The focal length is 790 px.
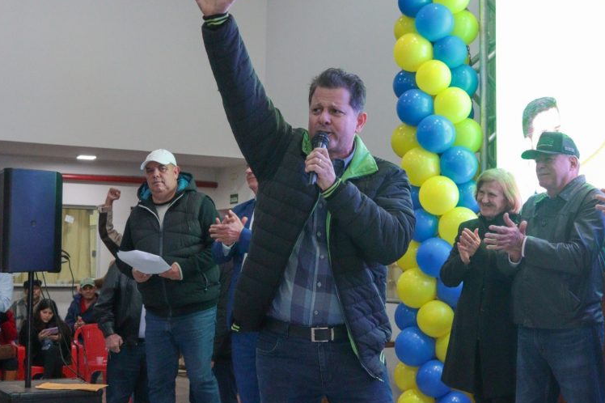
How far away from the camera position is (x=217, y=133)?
916cm

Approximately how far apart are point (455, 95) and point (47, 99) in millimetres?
5148

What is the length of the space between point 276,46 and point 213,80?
884mm

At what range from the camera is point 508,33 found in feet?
15.3

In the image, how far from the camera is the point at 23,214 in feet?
12.4

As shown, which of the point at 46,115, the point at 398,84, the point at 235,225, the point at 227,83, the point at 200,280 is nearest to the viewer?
the point at 227,83

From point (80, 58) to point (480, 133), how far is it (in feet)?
17.0

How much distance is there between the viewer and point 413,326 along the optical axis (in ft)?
15.4

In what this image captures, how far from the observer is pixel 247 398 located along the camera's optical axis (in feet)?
12.2

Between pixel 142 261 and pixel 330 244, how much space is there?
6.42ft

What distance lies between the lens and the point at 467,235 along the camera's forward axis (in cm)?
363

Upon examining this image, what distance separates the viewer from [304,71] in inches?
335

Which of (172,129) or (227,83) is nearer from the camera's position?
(227,83)

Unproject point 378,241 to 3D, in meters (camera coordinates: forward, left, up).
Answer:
(2.05, -0.20, -0.10)

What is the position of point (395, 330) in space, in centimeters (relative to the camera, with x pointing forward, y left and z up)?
(671, -80, -110)

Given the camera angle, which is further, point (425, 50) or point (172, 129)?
point (172, 129)

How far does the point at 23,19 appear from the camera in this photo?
8161 millimetres

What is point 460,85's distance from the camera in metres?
4.72

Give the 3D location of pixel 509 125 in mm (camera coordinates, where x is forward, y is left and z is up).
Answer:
(4566, -1210, 443)

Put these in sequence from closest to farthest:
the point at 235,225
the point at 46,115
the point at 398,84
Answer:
the point at 235,225, the point at 398,84, the point at 46,115

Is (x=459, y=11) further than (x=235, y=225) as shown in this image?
Yes

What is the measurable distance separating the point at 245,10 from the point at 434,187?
18.0 ft

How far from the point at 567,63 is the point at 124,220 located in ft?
23.3
